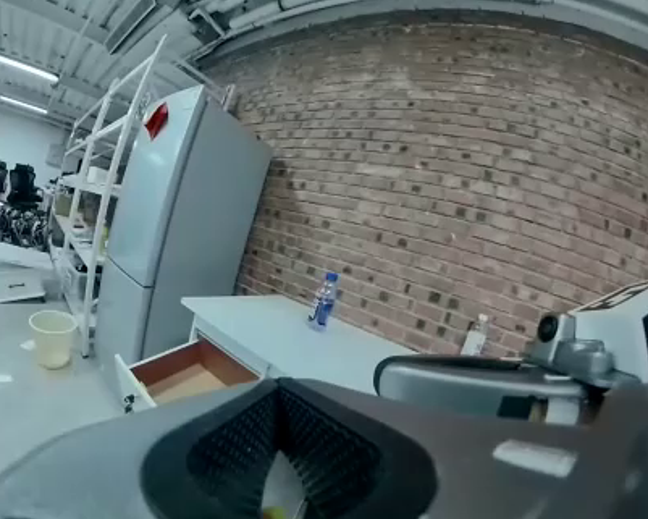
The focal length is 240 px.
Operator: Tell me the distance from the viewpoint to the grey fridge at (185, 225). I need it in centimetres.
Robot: The grey fridge at (185, 225) sits about 88.4 cm away.
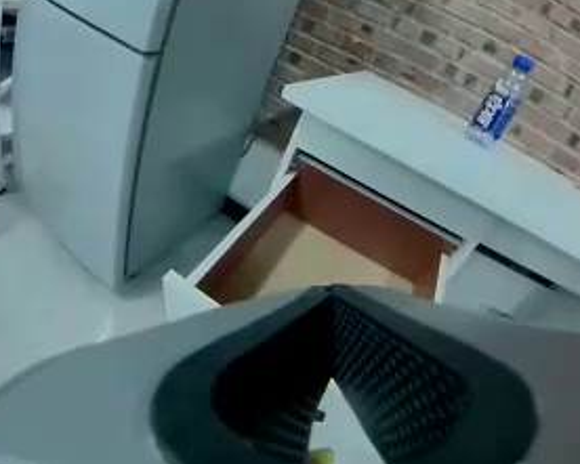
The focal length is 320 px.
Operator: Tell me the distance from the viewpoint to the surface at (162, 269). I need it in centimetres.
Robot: The surface at (162, 269) sits about 98.3 cm away.
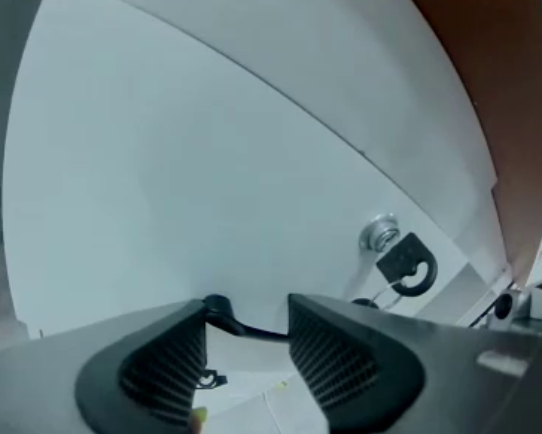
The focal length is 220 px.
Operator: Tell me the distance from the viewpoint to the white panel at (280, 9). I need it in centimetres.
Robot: The white panel at (280, 9) sits about 6.4 cm away.
